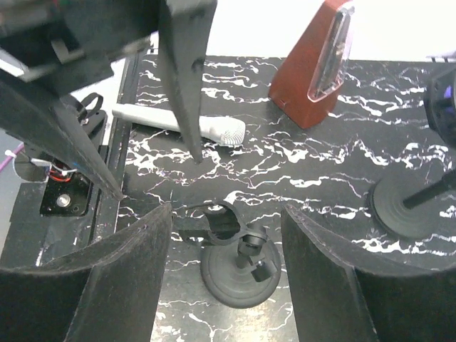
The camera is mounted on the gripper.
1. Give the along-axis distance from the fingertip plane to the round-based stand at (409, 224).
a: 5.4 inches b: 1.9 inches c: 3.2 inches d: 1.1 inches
a
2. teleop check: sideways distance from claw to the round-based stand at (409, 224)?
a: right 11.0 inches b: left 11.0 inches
a
